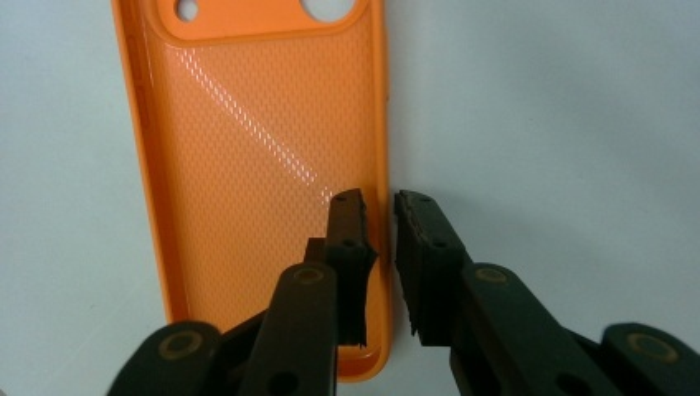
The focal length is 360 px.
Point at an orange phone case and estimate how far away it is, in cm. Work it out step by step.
Position in the image: (256, 81)
Edges: (145, 192), (386, 188)
Apparent span = √((386 - 145)² + (192 - 188)²) = 241 px
True span ≈ 7.8 cm
Depth = focal length × true span / apparent span = 360 × 7.8 / 241 = 11.7 cm
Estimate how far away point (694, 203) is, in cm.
10.1
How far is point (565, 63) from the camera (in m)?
0.098
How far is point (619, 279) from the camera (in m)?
0.109
